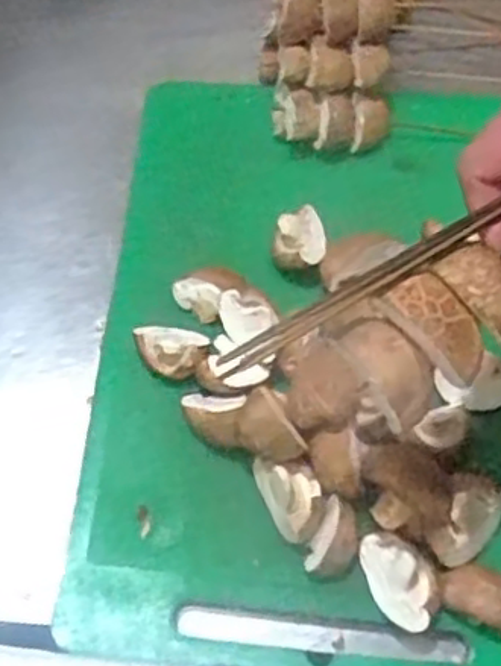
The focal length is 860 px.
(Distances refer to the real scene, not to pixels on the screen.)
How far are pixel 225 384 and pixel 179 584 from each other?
0.128 m

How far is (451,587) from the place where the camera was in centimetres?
53.9

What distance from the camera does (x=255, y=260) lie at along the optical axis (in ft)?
2.237

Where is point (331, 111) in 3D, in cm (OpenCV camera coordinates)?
(6.4, -17.5, 67.5)

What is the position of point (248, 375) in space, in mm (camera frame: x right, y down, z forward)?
(-2, 27, 582)

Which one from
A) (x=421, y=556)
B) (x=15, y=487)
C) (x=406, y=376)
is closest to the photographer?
(x=406, y=376)

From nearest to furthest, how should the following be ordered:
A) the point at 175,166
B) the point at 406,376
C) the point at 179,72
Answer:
the point at 406,376
the point at 175,166
the point at 179,72

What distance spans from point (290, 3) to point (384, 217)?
0.188m

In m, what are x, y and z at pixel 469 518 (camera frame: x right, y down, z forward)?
(0.132, 0.111, 0.553)

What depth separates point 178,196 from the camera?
0.679 meters

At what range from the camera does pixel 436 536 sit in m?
0.551

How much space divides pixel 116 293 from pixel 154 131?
141 mm

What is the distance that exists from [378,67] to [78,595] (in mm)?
442

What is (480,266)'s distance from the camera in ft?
1.332

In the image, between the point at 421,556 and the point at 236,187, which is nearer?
the point at 421,556

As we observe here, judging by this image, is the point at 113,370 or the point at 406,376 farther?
the point at 113,370

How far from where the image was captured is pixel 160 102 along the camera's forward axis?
2.304 feet

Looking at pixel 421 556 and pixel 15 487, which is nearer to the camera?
pixel 421 556

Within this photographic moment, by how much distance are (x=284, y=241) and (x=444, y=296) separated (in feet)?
0.807

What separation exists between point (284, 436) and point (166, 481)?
0.329 feet

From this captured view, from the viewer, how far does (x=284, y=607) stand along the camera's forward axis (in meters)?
0.567

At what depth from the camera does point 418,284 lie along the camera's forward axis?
40.4cm

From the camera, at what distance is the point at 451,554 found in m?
0.553
